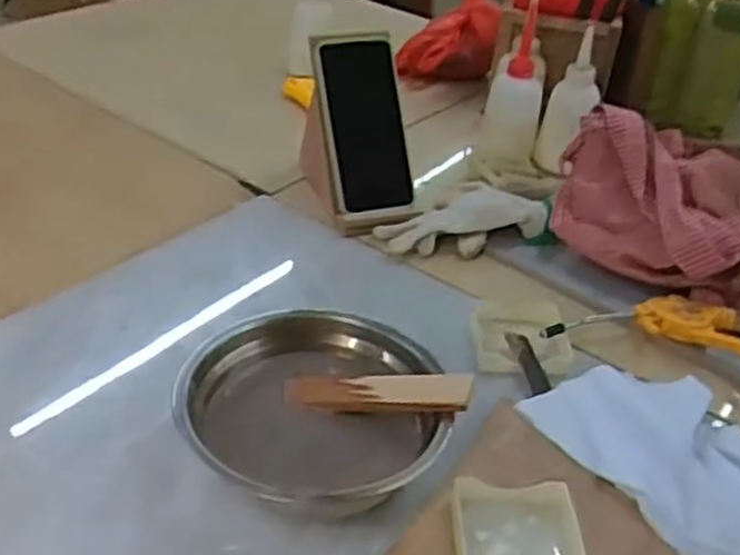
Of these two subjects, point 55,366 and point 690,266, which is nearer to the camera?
point 55,366

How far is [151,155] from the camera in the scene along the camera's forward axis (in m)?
0.87

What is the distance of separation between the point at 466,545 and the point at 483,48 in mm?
778

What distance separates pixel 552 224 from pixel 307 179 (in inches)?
10.21

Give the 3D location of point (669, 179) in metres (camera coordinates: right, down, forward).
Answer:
(0.271, -0.088, 0.752)

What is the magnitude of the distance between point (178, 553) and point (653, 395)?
1.142 feet

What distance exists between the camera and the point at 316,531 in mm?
510

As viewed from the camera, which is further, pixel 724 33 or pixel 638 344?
pixel 724 33

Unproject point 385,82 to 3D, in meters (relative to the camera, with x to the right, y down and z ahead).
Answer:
(0.015, -0.195, 0.829)

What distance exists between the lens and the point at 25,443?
558 mm

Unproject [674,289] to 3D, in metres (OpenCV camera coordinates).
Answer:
(0.269, 0.011, 0.730)

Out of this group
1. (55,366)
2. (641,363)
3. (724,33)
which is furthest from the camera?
(724,33)

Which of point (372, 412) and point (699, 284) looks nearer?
point (372, 412)

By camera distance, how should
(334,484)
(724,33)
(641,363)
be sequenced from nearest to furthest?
(334,484) → (641,363) → (724,33)

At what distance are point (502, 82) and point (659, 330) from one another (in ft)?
1.23

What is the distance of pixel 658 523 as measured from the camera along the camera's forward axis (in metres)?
0.52

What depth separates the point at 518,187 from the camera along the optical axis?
89.2cm

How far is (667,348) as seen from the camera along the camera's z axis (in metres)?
0.71

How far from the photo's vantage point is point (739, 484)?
0.51 metres

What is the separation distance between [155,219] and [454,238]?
0.29 m

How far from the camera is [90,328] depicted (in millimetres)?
673

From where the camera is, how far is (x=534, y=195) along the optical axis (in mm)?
885

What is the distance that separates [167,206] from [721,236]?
0.52m
